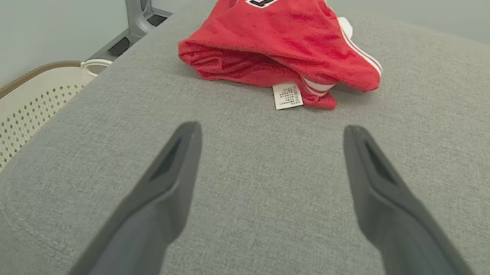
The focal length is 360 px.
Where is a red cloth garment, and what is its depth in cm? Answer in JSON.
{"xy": [270, 41], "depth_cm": 32.4}
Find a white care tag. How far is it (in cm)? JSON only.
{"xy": [286, 90], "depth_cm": 35.0}
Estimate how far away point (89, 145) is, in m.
0.30
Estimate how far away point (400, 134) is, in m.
0.33
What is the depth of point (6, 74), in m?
0.61
